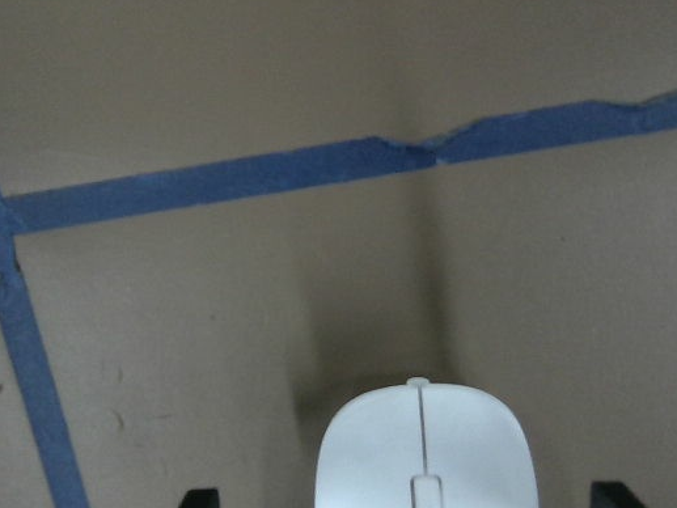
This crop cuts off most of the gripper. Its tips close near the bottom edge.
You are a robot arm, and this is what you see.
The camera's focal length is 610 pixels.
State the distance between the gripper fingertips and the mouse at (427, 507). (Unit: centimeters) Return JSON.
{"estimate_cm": 1.1}
